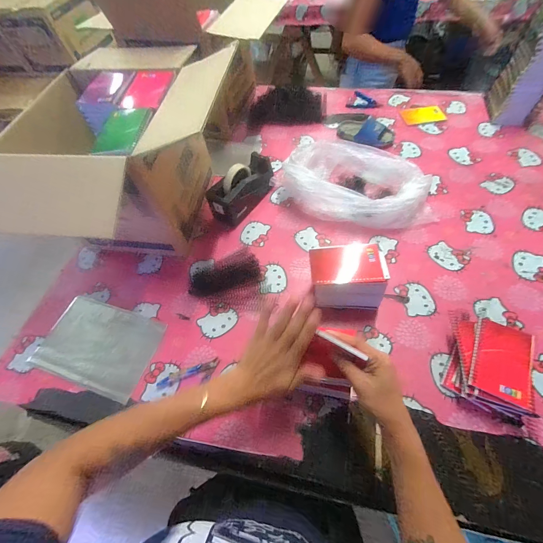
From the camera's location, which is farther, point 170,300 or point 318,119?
point 318,119

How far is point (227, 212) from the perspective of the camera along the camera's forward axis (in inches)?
28.27

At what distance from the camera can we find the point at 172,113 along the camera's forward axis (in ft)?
1.84

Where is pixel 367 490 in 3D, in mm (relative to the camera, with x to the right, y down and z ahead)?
(155, 353, 452)

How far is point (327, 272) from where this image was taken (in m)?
0.53

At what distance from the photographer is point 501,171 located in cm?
79.6

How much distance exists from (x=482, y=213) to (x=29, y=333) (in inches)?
44.37

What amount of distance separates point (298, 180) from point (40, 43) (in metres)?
2.37

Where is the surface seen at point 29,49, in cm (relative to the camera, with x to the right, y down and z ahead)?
(-158.9, -145.7, 183.4)

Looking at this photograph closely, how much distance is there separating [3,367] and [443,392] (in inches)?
35.14

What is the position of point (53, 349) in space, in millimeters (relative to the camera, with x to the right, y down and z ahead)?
(-471, 168, 604)

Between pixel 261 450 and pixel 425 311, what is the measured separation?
421mm

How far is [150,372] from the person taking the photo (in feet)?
1.86

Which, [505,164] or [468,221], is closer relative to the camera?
[468,221]

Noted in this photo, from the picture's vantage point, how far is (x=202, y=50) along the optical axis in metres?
0.75

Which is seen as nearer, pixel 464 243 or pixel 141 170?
pixel 141 170

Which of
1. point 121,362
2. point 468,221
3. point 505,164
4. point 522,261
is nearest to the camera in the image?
point 121,362

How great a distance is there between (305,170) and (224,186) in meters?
0.20

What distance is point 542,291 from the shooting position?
59.1 cm

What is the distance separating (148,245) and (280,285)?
367 millimetres

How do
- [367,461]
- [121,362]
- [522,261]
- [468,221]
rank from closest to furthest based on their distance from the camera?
[367,461] < [121,362] < [522,261] < [468,221]

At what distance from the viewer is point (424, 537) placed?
0.31 meters

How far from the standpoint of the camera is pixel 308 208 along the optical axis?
2.444 feet
